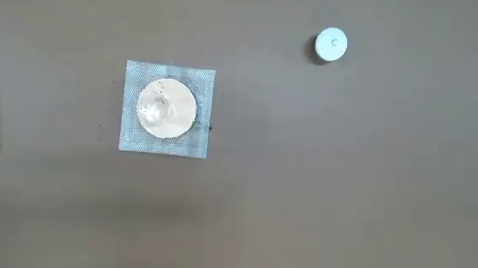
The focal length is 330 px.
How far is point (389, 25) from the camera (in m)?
0.553
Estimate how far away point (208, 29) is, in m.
0.561
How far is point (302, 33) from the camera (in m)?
0.558
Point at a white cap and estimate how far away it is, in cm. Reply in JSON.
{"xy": [331, 41], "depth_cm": 52.3}
